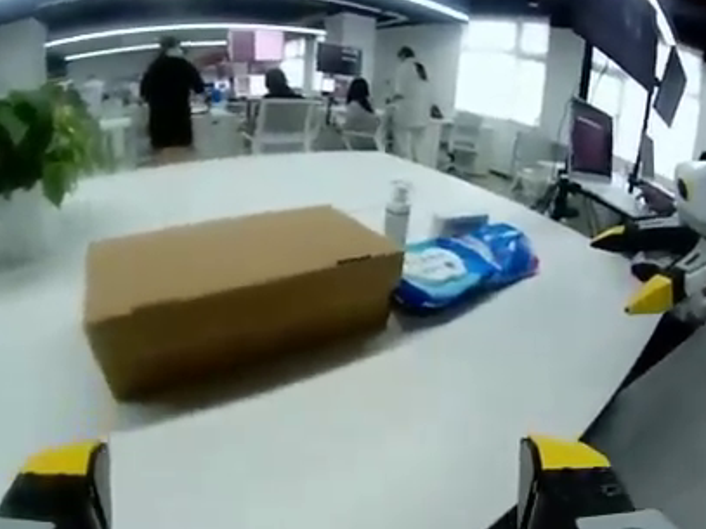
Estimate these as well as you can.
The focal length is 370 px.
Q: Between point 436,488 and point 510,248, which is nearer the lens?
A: Point 436,488 is in front.
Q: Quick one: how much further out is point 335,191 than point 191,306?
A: Around 592 mm deeper.
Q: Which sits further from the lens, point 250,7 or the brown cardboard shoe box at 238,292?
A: The more distant is point 250,7.
